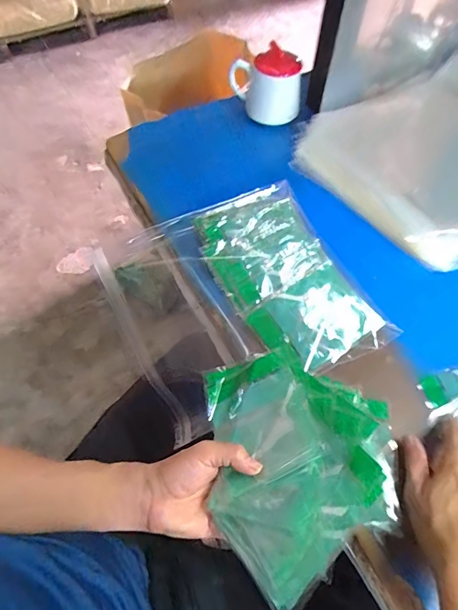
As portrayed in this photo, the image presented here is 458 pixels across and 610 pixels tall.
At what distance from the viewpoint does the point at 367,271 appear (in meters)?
0.59

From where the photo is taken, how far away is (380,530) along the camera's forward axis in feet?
1.18

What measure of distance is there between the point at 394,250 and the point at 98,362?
98.2 centimetres

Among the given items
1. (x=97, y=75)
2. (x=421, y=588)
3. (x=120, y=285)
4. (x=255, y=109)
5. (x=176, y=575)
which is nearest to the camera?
(x=421, y=588)

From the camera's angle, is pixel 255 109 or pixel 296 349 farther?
pixel 255 109

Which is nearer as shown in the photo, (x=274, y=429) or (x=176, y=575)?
(x=274, y=429)

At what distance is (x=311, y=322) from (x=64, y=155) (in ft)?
5.55

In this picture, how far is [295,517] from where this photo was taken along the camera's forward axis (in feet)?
1.07

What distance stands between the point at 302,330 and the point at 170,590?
348 millimetres

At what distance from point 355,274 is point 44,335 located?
114.4 centimetres

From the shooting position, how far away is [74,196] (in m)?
1.59

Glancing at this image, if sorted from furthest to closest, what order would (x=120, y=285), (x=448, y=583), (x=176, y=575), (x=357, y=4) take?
(x=120, y=285)
(x=357, y=4)
(x=176, y=575)
(x=448, y=583)

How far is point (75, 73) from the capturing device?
1.88 meters

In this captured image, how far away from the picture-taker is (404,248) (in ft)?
1.79

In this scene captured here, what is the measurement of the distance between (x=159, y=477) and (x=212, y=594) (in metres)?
0.22

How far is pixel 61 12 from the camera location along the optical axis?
164.0 centimetres

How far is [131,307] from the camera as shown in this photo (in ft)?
4.35

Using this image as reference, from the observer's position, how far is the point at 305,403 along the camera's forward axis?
0.39m

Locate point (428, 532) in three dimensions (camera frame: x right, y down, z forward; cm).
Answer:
(17.5, 20.0, 32.4)

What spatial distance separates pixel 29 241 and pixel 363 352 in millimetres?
1439

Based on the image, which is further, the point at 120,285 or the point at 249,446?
the point at 120,285

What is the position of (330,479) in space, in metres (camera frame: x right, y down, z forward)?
(0.093, 0.159, 0.338)

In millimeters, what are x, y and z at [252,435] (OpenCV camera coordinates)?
(25, 138, 393)
